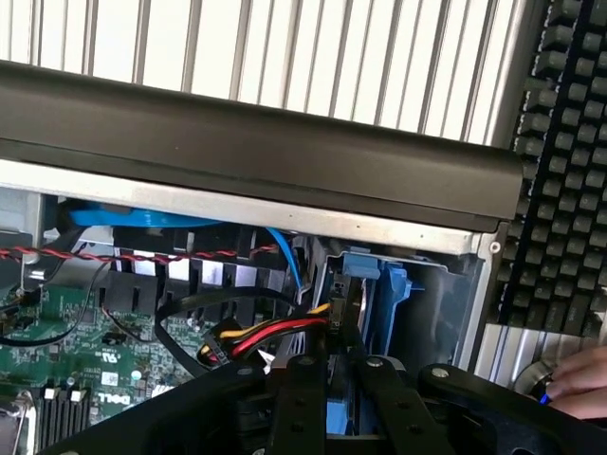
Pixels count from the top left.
The disk at (x=343, y=302) is it farther from camera than pixel (x=131, y=336)? Reply YES or NO.

NO.

If I'm looking through this camera, how far away is pixel (x=213, y=115) (metres)? Leave out the unit.

0.147

does pixel (x=552, y=214) sit further than 0.53 meters away from the lens
Reply YES or NO.

NO.

What's the range from the camera to pixel (x=589, y=181) (metres)? Leave out the unit.

0.306

